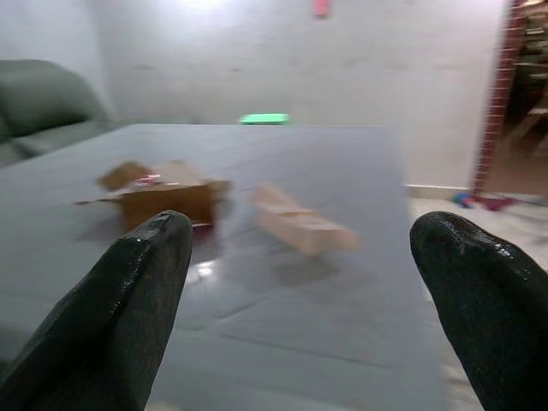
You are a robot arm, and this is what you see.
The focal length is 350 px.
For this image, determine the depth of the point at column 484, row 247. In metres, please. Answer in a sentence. The camera sees the point at column 484, row 247 at a depth of 0.075 m.
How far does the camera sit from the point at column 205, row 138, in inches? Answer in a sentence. The point at column 205, row 138 has a depth from the camera of 34.4 in.
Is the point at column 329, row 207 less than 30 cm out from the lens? no
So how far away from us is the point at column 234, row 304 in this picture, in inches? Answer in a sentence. In this image, the depth of the point at column 234, row 304 is roughly 10.7 in.
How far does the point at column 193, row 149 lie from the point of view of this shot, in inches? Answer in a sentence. The range from the camera to the point at column 193, row 149 is 32.0 in.
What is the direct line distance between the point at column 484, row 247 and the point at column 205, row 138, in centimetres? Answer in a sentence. The distance separating the point at column 484, row 247 and the point at column 205, row 138 is roughly 84.6 cm.
